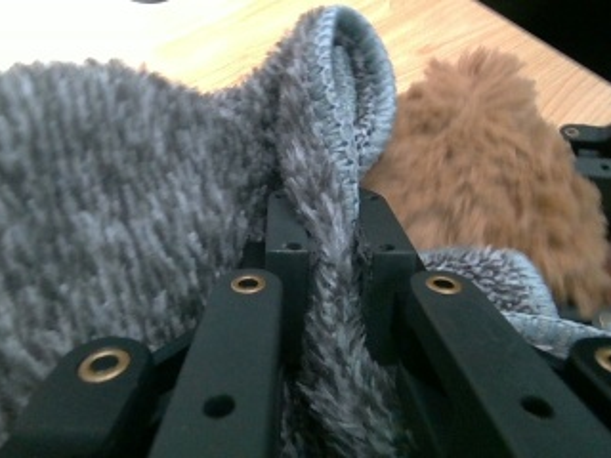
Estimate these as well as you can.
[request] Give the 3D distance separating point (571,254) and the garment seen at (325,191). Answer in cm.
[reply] 9.2
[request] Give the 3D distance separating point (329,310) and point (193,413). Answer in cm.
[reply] 4.2
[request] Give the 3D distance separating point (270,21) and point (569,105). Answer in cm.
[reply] 25.1
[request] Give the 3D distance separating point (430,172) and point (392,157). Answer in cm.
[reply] 1.4
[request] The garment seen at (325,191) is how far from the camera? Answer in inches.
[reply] 3.8
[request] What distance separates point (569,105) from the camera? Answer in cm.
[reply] 33.4
